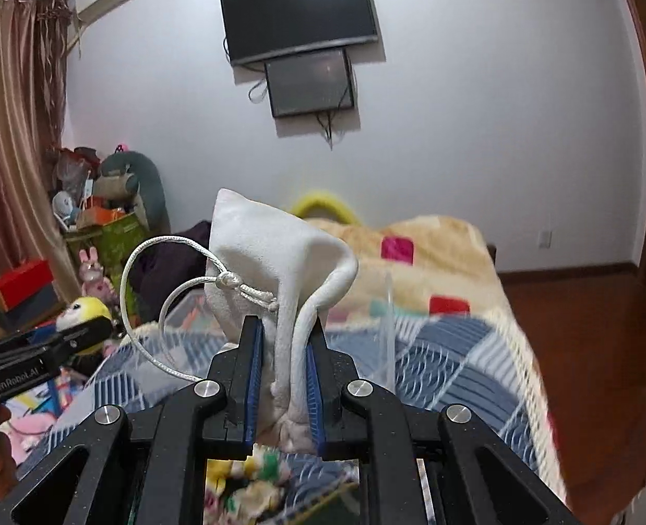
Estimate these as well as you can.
pixel x=189, y=9 depth from viewpoint ... 1.24 m
estimated depth of pixel x=26, y=208 ... 1.20 m
closest to lens, pixel x=215, y=261 or pixel x=554, y=258 ... Pixel x=215, y=261
pixel x=315, y=174 depth ... 1.57 m
real distance pixel x=315, y=174 to pixel x=215, y=261 ... 1.51 m
range to pixel x=396, y=82 ... 1.32 m
